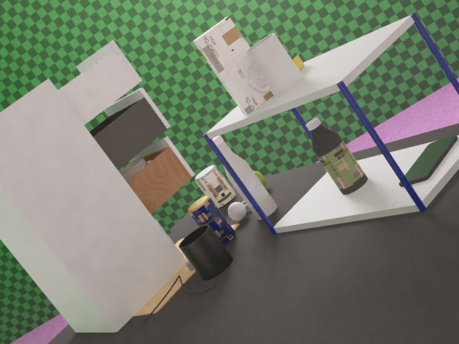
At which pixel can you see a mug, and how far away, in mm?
(272, 67), 1587 mm

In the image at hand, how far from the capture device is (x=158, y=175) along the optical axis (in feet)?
6.806

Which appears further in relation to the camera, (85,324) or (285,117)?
(285,117)

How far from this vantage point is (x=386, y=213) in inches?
59.96

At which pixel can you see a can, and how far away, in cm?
[215,186], 229.8 cm

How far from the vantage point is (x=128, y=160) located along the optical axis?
203.5cm

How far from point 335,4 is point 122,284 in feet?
10.335

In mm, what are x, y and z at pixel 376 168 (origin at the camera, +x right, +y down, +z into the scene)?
(320, -9, 1753)

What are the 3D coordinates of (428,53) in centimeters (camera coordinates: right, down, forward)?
(116.9, -69.7, 472.2)

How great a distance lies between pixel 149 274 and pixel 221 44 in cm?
65.4

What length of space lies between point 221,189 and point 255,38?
2678mm

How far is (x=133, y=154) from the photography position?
6.707 ft

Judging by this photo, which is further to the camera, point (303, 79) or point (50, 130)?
point (50, 130)

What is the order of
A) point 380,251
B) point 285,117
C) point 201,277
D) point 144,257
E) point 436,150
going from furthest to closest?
1. point 285,117
2. point 144,257
3. point 201,277
4. point 436,150
5. point 380,251

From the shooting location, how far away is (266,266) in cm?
169.2

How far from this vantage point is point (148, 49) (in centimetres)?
495.3

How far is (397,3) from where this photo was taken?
4649mm

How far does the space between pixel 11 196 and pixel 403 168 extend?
877 millimetres

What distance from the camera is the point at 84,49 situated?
16.439 ft
